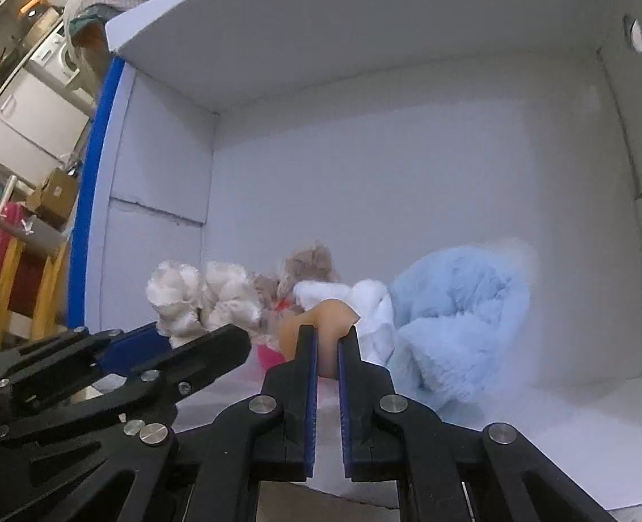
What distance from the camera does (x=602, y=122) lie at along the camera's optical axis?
151 millimetres

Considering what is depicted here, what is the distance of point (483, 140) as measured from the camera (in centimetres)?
18.9

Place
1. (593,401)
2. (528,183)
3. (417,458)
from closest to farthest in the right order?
(417,458), (593,401), (528,183)

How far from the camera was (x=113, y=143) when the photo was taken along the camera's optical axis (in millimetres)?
199

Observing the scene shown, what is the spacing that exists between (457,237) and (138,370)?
0.570 ft

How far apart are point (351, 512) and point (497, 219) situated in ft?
0.643

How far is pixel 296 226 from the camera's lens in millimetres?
243

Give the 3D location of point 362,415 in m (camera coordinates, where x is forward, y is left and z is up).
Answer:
(0.079, -0.010, -0.038)

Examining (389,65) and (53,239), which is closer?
(389,65)

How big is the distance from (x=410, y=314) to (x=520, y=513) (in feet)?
0.369

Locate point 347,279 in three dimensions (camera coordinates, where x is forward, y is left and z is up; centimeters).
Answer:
(21.8, -1.7, -1.1)

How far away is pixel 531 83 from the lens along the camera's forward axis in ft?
0.571

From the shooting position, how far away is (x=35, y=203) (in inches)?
62.06

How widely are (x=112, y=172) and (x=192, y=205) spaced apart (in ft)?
0.267

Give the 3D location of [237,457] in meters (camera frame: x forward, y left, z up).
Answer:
(0.063, 0.017, -0.041)

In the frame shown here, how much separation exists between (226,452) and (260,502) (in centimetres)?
18.4

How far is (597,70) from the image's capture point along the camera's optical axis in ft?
0.491

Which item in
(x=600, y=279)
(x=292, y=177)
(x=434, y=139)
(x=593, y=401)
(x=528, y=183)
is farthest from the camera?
(x=292, y=177)

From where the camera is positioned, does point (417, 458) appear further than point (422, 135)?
No

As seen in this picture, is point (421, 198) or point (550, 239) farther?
point (421, 198)

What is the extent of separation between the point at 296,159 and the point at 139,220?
12.4 cm

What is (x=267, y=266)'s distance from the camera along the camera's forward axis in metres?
0.249

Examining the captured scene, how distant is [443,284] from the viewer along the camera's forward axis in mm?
148
